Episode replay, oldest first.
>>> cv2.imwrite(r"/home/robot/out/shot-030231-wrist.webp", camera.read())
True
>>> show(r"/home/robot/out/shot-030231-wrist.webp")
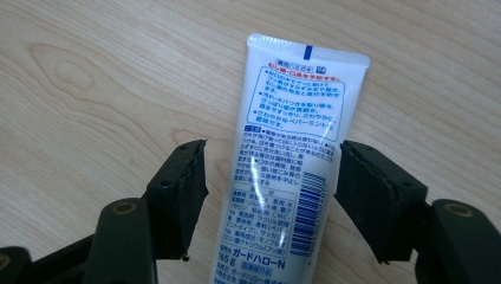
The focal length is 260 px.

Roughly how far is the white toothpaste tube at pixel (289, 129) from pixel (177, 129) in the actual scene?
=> Roughly 5.9 cm in a straight line.
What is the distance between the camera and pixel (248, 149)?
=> Depth: 12.1 cm.
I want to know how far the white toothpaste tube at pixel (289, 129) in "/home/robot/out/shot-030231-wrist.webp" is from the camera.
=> 12.1 cm from the camera.
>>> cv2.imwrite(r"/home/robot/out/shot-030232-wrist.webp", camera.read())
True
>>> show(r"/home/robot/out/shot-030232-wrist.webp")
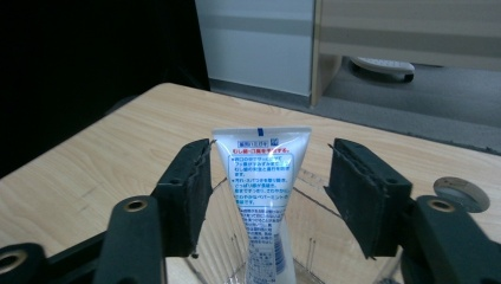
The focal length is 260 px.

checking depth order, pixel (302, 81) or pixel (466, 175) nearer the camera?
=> Pixel (466, 175), I think.
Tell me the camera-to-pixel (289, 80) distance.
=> That's 147.4 cm.
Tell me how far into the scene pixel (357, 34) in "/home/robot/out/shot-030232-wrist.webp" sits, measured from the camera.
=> Around 116.2 cm.
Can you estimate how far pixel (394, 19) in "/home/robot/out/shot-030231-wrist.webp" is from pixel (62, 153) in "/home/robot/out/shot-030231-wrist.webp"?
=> Roughly 19.1 cm in a straight line.
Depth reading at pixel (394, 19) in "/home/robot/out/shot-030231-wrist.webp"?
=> It's roughly 13.5 cm from the lens.
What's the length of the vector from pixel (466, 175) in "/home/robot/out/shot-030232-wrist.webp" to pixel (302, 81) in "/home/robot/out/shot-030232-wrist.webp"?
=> The distance is about 121.4 cm.
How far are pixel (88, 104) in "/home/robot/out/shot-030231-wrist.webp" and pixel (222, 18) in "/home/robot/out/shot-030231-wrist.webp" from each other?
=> roughly 8.7 cm
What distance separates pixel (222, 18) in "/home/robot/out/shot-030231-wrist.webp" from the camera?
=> The camera is 14.0 cm from pixel (222, 18) in "/home/robot/out/shot-030231-wrist.webp".
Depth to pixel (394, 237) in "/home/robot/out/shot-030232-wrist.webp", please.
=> That's 7.0 cm.
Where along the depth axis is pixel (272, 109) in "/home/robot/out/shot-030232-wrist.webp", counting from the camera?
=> Looks like 44.7 cm.
